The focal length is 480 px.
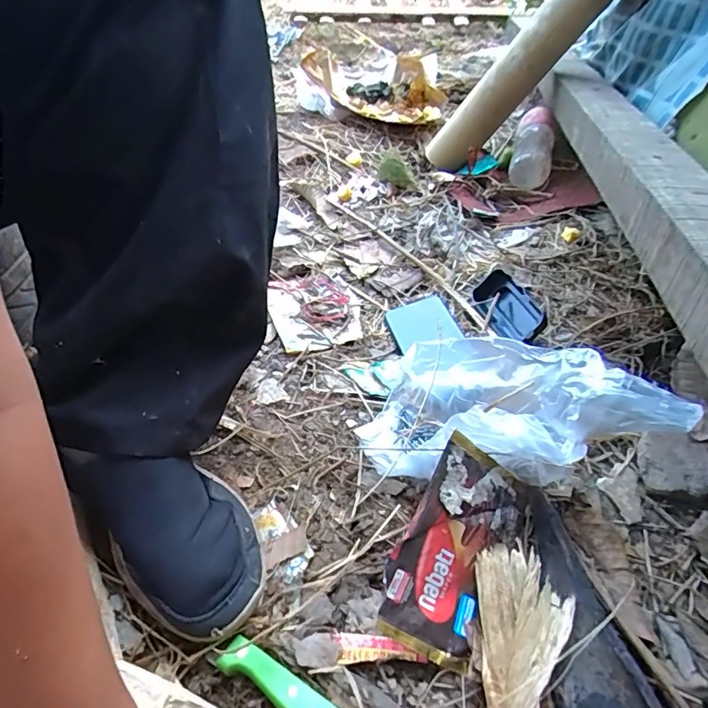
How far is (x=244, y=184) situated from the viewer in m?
0.360

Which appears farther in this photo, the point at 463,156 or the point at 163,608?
the point at 463,156

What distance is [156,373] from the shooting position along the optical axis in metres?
0.359

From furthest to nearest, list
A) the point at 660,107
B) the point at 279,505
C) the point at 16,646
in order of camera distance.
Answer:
the point at 660,107 > the point at 279,505 > the point at 16,646

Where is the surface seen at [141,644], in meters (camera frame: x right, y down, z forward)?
(-0.152, 0.208, 0.342)

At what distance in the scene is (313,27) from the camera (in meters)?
1.602

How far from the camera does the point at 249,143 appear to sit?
362 mm

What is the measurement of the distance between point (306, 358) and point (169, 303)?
0.210 metres

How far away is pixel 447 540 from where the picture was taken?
36.0 cm

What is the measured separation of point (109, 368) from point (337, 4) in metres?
2.035

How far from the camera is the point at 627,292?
0.596m

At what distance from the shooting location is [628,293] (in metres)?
0.596

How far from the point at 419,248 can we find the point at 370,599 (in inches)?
19.59

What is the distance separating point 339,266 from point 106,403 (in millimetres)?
408

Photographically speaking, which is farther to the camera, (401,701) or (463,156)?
(463,156)

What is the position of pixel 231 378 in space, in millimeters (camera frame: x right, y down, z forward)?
(-99, 20, 387)

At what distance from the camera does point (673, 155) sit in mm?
495

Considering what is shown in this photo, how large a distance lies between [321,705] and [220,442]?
242 millimetres

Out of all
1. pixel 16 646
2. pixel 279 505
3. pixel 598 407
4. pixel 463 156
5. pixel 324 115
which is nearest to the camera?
pixel 16 646

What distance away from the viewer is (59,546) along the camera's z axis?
22.1cm

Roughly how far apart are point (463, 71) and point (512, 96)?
496 millimetres

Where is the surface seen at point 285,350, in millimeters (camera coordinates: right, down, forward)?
(-81, -4, 563)
